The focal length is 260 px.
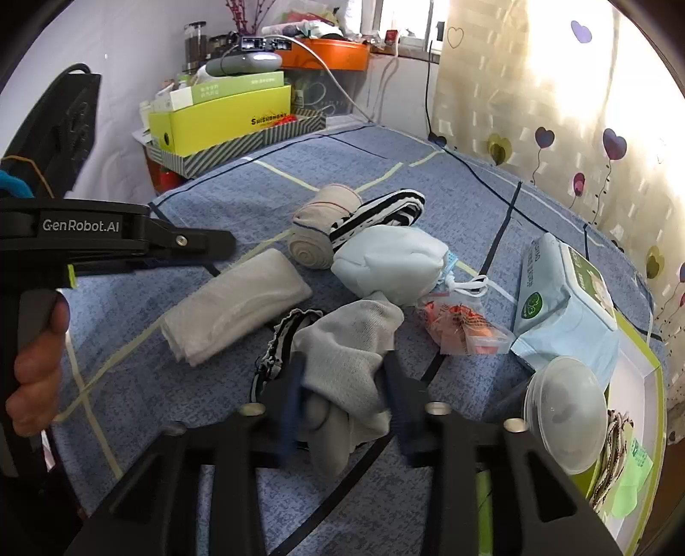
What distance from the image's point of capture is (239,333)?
154mm

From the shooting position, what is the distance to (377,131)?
0.470m

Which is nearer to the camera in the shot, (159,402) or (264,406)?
(264,406)

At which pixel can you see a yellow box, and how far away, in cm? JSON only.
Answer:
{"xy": [223, 116], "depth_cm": 35.6}

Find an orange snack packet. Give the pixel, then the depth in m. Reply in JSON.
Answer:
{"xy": [463, 325], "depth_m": 0.152}

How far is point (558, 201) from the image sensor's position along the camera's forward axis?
0.379 m

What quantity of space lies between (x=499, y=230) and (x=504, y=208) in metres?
0.090

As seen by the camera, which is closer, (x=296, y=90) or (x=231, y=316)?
(x=231, y=316)

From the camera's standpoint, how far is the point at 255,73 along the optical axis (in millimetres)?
351

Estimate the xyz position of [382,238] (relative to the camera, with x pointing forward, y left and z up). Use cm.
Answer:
(14.5, -2.3, 2.9)

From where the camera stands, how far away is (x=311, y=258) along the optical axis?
0.192m

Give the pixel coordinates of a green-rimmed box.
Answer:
[638,364]

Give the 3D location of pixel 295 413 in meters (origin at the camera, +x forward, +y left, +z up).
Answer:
(0.078, 0.015, -0.040)

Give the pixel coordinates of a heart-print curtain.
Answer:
(557, 107)

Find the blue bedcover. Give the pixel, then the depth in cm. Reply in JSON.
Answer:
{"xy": [129, 385], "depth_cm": 12.8}

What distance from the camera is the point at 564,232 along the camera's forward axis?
1.055 ft

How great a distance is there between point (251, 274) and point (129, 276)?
0.457 feet

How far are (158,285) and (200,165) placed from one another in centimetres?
23.2

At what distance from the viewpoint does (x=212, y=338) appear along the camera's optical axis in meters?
0.143

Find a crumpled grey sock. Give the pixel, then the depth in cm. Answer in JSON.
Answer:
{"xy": [343, 355], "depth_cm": 10.6}

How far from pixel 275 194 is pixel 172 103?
0.862ft

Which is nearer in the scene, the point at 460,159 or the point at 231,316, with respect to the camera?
the point at 231,316

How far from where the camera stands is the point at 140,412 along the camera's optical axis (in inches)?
4.69
